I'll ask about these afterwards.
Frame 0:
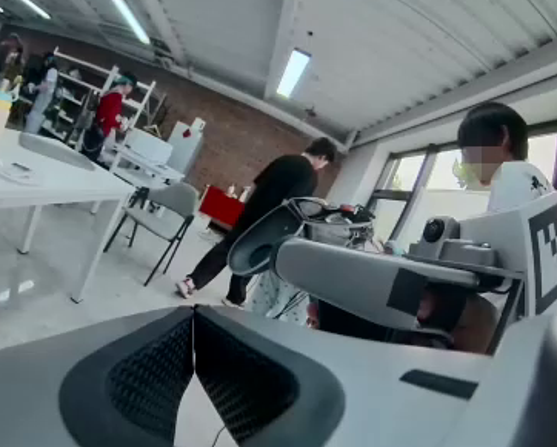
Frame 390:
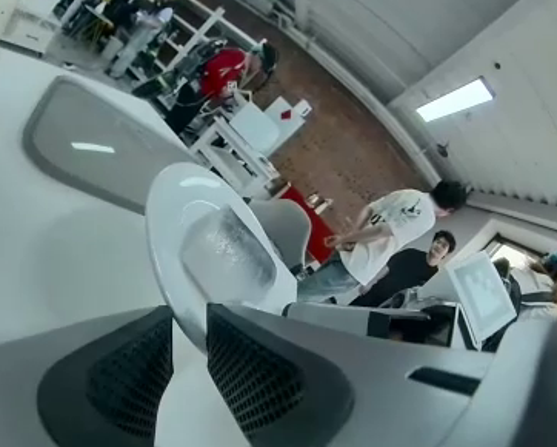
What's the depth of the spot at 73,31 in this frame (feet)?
5.7 ft
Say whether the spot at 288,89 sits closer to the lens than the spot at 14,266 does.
no
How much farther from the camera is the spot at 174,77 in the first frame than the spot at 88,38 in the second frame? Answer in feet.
4.3 ft
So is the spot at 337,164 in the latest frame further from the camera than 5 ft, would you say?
yes
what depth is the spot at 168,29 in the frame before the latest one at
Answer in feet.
7.8 ft
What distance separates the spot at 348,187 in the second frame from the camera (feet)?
10.8 ft
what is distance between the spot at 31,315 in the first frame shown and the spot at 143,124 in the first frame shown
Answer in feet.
11.3 ft
